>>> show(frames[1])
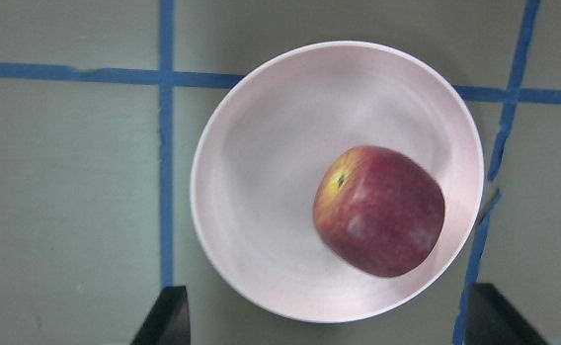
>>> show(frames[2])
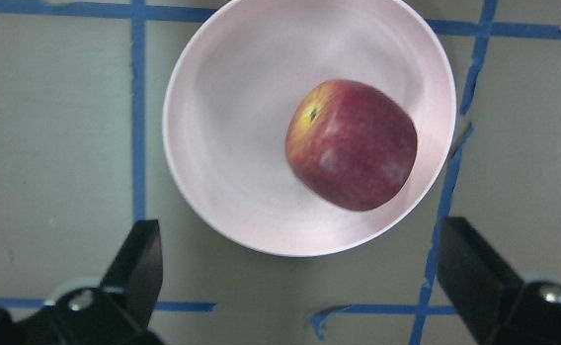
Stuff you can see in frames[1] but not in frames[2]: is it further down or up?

up

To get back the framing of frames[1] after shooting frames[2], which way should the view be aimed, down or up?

up

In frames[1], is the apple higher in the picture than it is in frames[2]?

no

